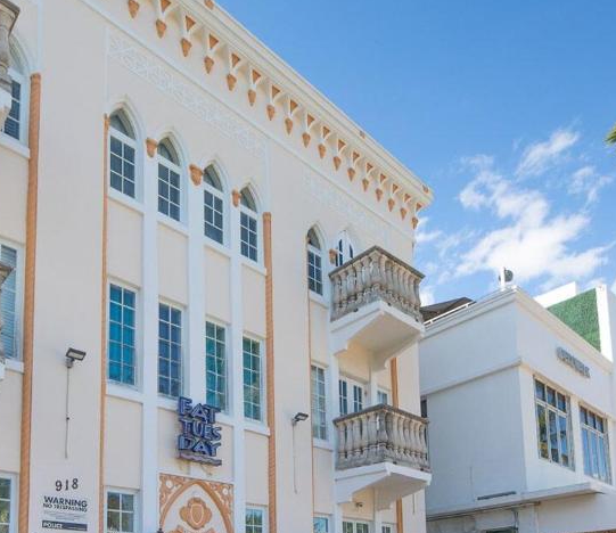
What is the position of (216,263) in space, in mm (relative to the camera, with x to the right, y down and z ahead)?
(-1652, -46, 16081)

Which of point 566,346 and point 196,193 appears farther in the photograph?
point 566,346

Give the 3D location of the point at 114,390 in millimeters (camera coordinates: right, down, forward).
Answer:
(-2914, 1859, 13251)

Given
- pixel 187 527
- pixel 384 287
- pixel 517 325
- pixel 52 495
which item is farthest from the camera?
pixel 517 325

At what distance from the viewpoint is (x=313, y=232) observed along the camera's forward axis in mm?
19171

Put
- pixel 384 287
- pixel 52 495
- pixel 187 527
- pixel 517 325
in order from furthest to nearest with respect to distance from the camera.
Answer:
pixel 517 325, pixel 384 287, pixel 187 527, pixel 52 495

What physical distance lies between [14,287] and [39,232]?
89 centimetres

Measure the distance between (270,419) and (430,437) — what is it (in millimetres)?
9118

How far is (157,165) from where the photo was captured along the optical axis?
15.2 meters

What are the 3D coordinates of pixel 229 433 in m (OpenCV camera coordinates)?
(-1.36, 2.89, 15.30)

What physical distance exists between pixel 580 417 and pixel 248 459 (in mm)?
14094

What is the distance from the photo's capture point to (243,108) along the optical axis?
1750 centimetres

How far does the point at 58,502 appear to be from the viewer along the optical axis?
11.8 m

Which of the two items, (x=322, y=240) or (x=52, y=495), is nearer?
(x=52, y=495)

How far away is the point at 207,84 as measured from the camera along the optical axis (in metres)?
16.7

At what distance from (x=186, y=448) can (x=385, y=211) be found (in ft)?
31.1

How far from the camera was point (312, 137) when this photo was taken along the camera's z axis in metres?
19.4

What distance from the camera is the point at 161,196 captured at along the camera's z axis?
50.3 ft

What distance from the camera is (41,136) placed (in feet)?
42.8

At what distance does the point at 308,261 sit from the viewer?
18.7 meters

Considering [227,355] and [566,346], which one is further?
[566,346]

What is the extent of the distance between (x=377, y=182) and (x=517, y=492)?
823cm

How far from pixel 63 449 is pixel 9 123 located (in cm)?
472
